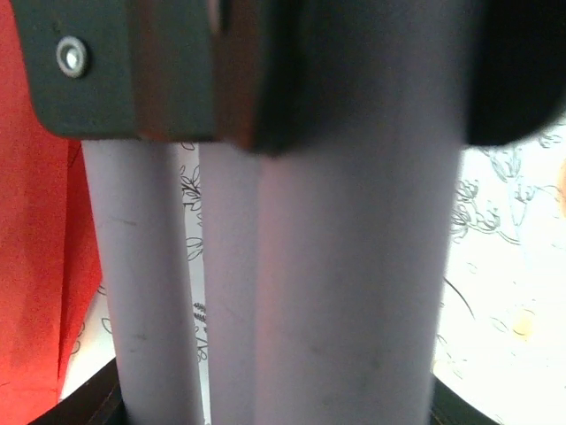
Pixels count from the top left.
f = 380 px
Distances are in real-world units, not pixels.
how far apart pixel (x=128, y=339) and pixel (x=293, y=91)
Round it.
Roughly 2 in.

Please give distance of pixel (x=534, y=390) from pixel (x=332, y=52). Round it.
Roughly 7 in.

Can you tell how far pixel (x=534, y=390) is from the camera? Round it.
Roughly 7 in.

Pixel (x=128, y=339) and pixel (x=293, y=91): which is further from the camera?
Pixel (x=128, y=339).

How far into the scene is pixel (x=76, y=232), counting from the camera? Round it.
Roughly 5 in.

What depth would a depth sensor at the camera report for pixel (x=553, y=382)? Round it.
Roughly 7 in.

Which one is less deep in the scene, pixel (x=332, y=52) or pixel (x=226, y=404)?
Pixel (x=332, y=52).

